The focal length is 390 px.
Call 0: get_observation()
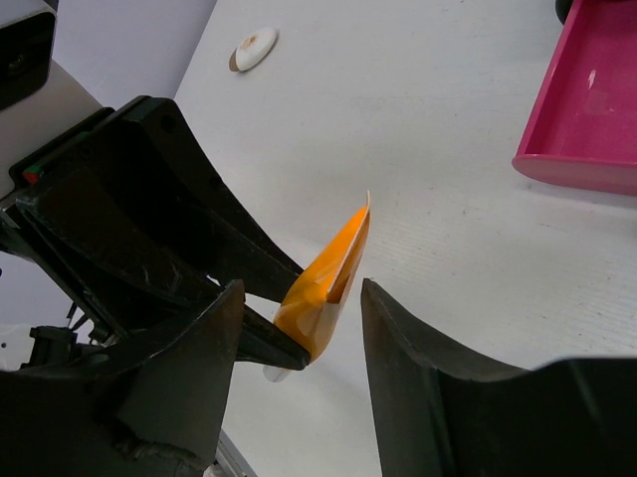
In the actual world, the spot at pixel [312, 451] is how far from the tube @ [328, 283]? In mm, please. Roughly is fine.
233
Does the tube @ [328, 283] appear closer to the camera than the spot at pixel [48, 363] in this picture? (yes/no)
Yes
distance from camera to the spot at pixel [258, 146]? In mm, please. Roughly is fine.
536
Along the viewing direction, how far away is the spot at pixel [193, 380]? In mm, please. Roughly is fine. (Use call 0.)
87
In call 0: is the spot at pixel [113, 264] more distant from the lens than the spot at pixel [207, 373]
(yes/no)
Yes
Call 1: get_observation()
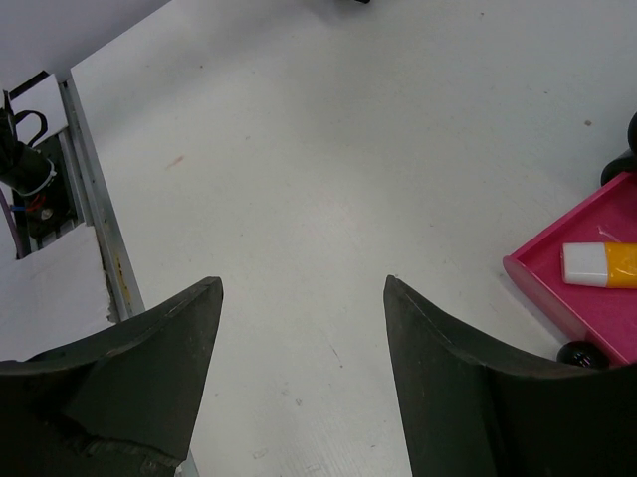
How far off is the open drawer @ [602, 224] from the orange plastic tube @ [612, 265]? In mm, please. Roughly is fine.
47
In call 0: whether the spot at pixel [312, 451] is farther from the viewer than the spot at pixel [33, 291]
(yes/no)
No
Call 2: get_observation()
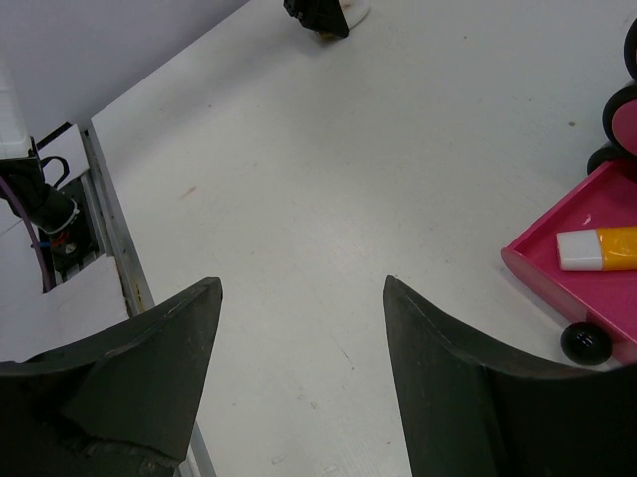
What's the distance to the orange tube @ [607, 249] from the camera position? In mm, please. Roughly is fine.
293
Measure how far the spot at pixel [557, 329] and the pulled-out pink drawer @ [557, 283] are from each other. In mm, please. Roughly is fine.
50
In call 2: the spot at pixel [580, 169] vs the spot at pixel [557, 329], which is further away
spot at pixel [580, 169]
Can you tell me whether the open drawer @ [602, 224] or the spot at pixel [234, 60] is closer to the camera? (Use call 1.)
open drawer @ [602, 224]
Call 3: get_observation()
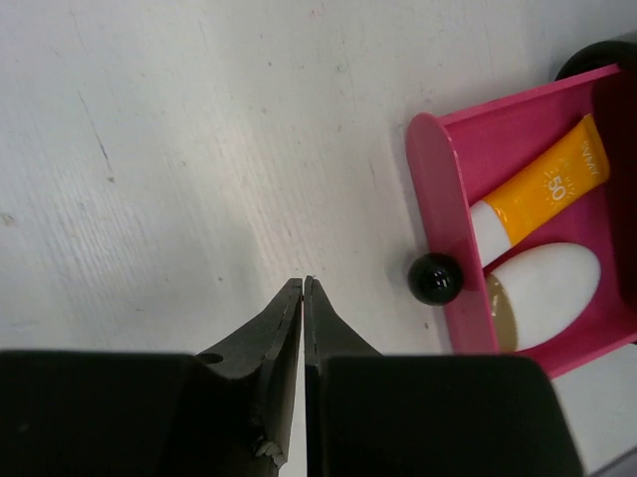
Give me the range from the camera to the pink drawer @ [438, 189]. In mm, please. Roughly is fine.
212
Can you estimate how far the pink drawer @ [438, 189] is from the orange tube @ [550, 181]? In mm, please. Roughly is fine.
74
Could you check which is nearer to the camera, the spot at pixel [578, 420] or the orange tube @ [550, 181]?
orange tube @ [550, 181]
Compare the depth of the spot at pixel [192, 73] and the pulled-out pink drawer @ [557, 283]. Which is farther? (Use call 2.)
spot at pixel [192, 73]
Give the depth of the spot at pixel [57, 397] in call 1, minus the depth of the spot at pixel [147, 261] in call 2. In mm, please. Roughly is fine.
-458
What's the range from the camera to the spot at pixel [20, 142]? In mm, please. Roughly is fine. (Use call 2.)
508
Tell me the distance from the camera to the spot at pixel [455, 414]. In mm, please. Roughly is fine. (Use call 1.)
75
